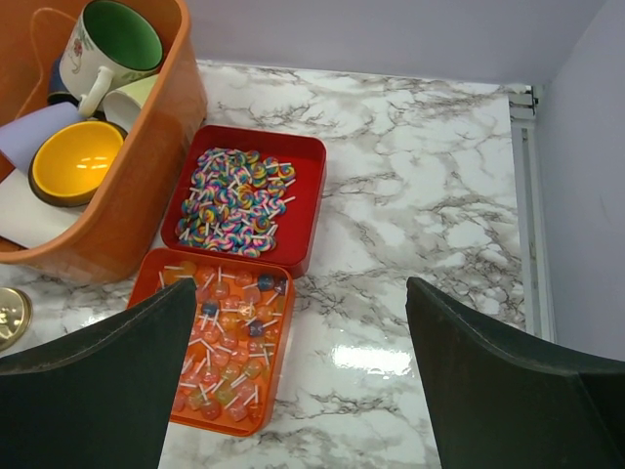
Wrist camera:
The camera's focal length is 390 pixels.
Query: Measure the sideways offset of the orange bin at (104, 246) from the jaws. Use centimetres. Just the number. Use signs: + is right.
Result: -22.2
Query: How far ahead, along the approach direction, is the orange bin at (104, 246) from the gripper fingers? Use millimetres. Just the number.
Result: 180
